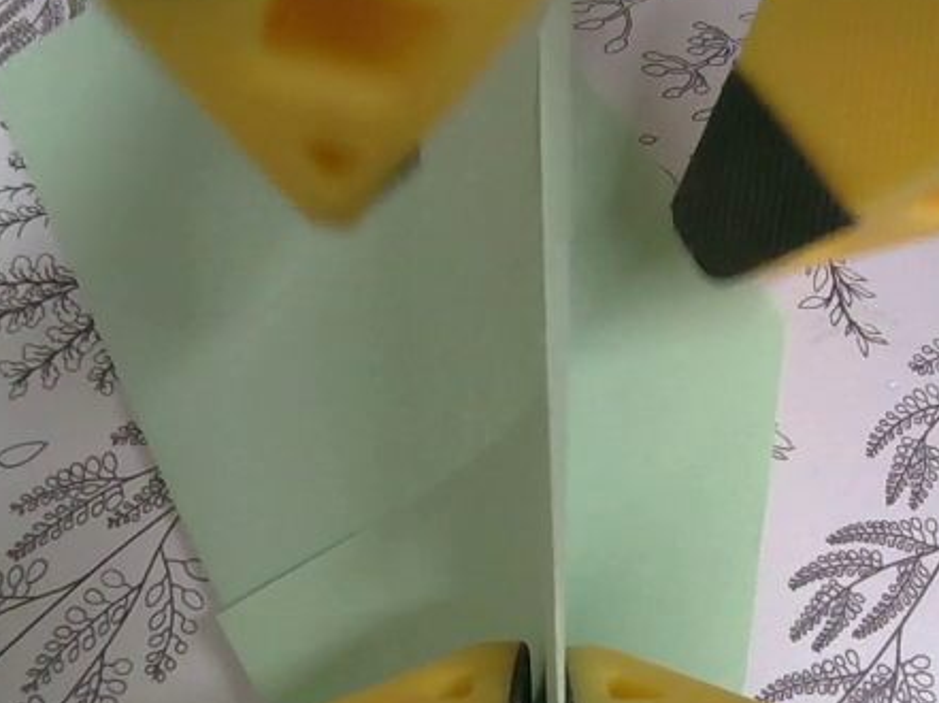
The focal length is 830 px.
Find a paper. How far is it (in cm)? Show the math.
Position in the image: (314, 371)
Edges: (102, 333), (536, 140)
Size in pixels = sqrt((536 - 102)**2 + (333 - 140)**2) = 475 px
Real size ~ 7.8 cm
Depth = focal length * real size / size in pixels = 830 * 7.8 / 475 = 13.6 cm
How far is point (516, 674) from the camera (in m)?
0.081
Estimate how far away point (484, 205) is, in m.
0.140
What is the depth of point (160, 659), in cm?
11.0
